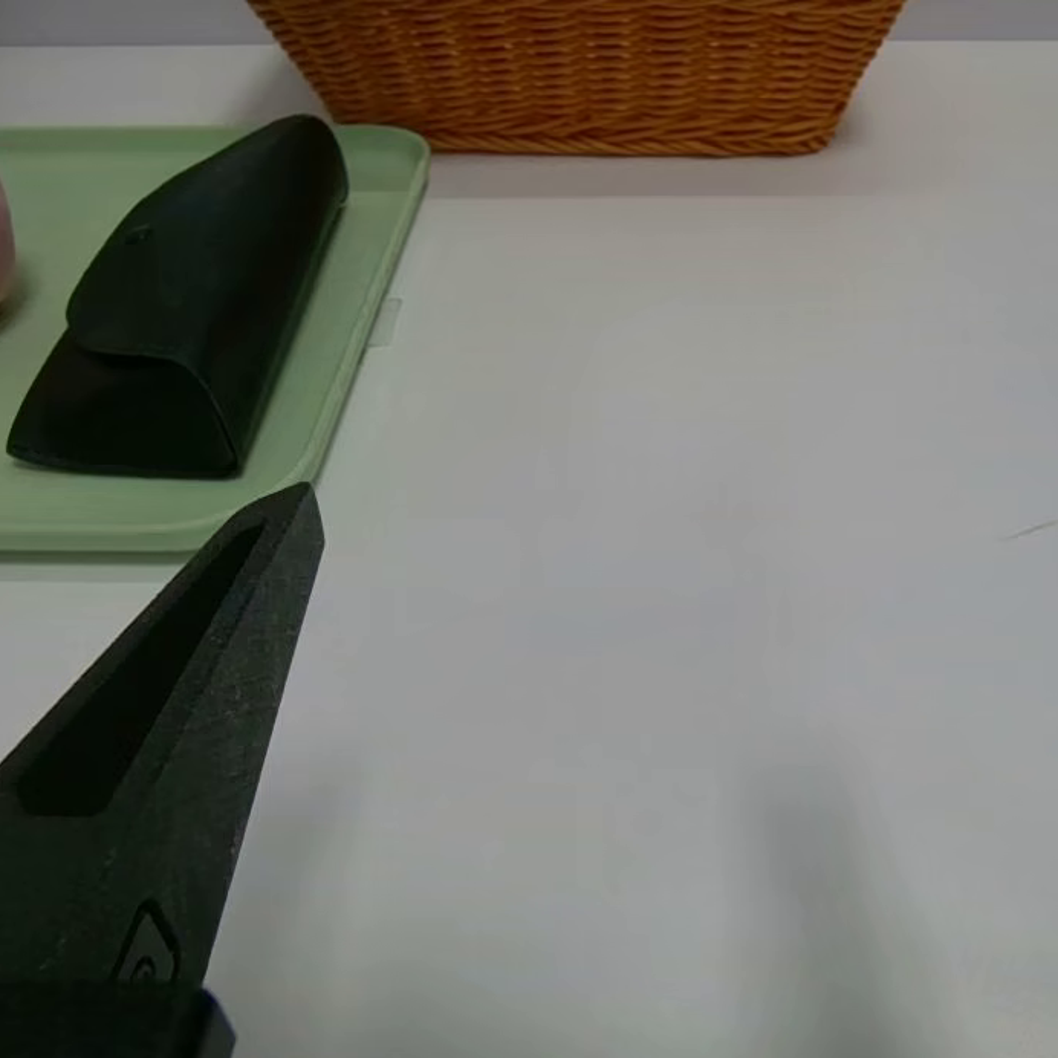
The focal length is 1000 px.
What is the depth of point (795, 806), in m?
0.204
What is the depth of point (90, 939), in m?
0.065
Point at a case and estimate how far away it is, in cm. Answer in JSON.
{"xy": [190, 305], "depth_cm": 28.2}
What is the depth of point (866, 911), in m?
0.187
